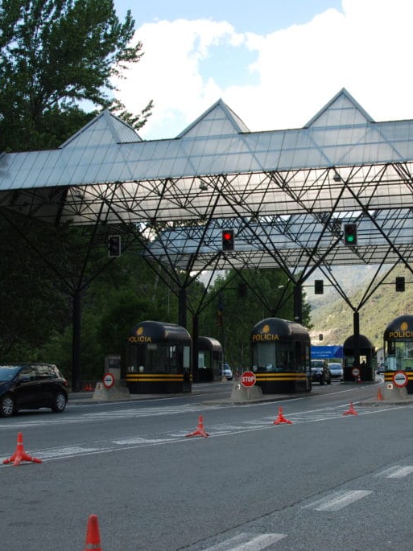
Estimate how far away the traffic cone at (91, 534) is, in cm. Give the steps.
Opposite edges: (92, 514), (92, 550)
Actual size ~ 22.8 cm
Size in the image = 550 - 514 = 36 px
Focal length ~ 810 px
Depth = focal length * actual size / size in the image = 810 * 22.8 / 36 = 513.0 cm
